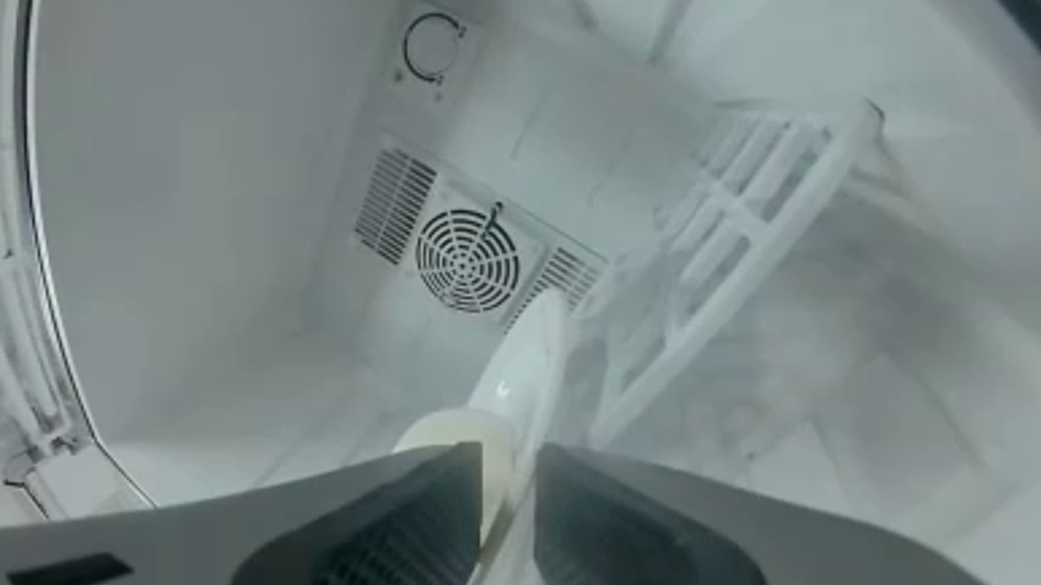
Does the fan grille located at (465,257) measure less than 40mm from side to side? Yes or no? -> no
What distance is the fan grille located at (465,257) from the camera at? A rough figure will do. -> 11in
